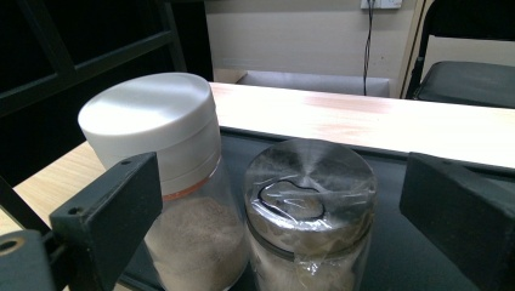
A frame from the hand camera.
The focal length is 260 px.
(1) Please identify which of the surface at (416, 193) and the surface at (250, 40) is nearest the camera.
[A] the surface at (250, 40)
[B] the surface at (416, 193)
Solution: B
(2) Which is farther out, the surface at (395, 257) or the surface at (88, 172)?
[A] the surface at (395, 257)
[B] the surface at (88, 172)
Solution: B
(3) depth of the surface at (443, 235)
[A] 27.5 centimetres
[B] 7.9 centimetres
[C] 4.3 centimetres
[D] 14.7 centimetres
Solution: B
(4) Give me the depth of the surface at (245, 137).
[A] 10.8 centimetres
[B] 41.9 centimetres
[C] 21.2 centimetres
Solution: B
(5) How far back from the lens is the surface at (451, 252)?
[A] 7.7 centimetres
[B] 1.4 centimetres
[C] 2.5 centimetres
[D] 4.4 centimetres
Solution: A
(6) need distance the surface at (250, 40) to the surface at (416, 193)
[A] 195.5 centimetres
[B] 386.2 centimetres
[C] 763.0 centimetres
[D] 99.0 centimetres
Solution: A
